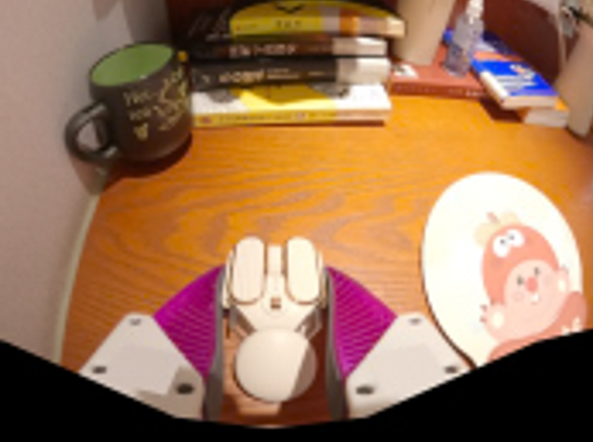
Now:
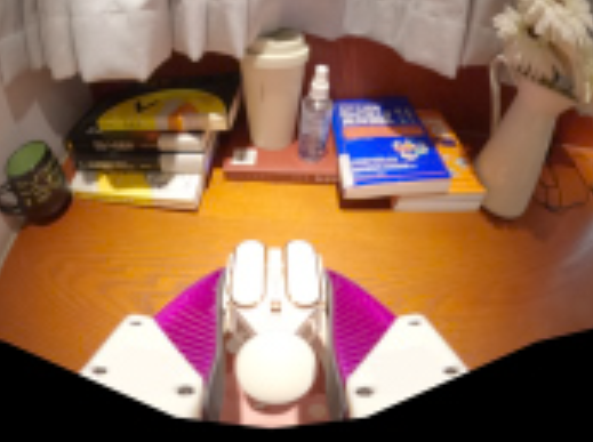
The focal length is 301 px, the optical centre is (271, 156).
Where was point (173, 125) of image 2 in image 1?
[345, 26]
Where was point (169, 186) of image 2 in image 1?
[353, 96]
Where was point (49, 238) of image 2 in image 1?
[174, 190]
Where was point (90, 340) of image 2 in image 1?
hidden
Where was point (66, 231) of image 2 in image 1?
[205, 173]
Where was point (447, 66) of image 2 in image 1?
[554, 7]
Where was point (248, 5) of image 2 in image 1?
out of view
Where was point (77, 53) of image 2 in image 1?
out of view
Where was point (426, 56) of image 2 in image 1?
out of view
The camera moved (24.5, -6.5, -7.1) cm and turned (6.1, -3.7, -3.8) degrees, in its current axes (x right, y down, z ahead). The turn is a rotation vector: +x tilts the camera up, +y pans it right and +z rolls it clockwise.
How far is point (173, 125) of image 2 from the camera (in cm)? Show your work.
Same point in image 1: (345, 26)
Lens distortion: too large to triangulate
Estimated depth ≈ 38.8 cm
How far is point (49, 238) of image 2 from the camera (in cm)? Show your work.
Same point in image 1: (174, 190)
Lens distortion: too large to triangulate
Estimated depth ≈ 32.7 cm
